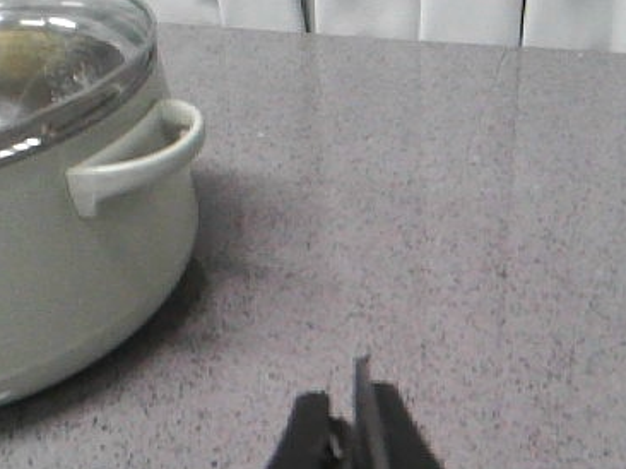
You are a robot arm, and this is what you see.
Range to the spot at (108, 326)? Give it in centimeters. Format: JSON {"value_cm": 39.8}
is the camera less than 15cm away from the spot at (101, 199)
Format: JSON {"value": false}
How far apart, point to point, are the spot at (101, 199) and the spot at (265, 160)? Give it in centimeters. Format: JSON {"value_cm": 25.1}
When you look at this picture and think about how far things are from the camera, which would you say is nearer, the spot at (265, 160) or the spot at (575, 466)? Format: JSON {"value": "spot at (575, 466)"}
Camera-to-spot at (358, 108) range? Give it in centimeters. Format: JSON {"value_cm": 65.5}
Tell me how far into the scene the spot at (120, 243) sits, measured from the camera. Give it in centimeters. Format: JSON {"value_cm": 38.6}
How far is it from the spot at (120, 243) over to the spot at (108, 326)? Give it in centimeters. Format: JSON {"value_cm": 4.1}
